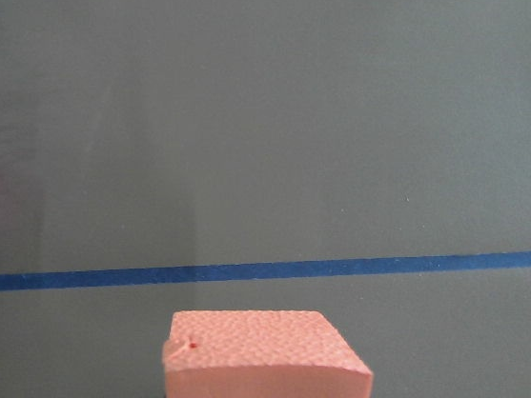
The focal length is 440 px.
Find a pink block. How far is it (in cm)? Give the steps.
Position in the image: (220, 354)
Edges: (163, 354), (356, 354)
Apparent size = 356 - 163 = 193 px
True size ≈ 5.4 cm
Depth = focal length × true size / apparent size = 440 × 5.4 / 193 = 12.3 cm
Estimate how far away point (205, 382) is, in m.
0.116
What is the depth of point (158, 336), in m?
0.269
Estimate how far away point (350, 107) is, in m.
0.294
